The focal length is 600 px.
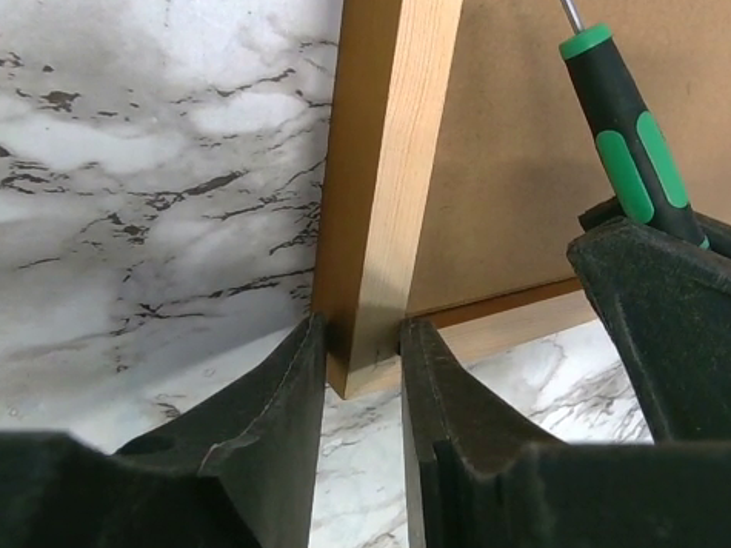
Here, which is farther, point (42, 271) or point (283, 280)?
point (283, 280)

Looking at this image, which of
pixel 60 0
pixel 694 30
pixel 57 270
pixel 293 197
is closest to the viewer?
pixel 60 0

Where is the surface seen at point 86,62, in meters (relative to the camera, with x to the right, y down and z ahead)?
(-0.048, -0.036, 0.104)

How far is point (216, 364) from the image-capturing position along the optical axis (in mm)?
149

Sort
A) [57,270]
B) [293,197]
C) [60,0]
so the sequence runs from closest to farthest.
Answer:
1. [60,0]
2. [57,270]
3. [293,197]

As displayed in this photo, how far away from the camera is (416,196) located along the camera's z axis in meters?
0.130

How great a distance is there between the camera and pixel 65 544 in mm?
36

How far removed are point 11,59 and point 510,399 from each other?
200 mm

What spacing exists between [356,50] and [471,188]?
51mm

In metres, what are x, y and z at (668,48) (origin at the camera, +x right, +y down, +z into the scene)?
(0.090, -0.067, 0.173)

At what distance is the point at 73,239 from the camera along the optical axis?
0.117 meters

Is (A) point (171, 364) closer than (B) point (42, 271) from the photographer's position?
No

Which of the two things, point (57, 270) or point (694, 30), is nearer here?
point (57, 270)

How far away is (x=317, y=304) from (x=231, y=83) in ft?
0.193

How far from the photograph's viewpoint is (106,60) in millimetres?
105

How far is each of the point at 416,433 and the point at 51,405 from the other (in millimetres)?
88

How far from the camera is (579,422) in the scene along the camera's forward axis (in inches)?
11.30

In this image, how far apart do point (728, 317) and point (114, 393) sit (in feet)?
0.423

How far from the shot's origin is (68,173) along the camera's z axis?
111 millimetres

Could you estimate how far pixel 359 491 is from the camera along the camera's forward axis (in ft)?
0.686

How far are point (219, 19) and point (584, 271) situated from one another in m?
0.087

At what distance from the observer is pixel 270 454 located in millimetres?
79

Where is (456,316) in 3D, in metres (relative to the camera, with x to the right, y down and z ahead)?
(0.026, 0.012, 0.170)
